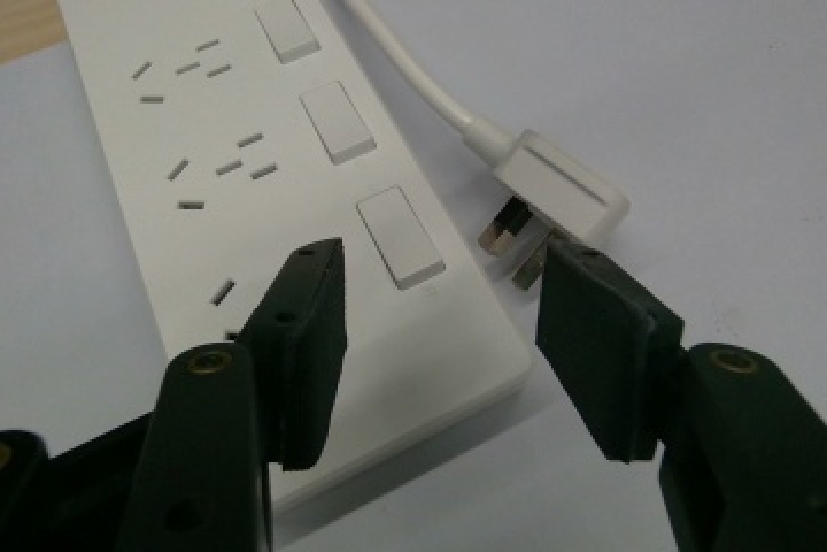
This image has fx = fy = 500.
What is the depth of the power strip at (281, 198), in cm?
14.4
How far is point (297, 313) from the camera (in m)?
0.08
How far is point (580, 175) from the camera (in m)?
0.13
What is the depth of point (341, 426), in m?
0.12
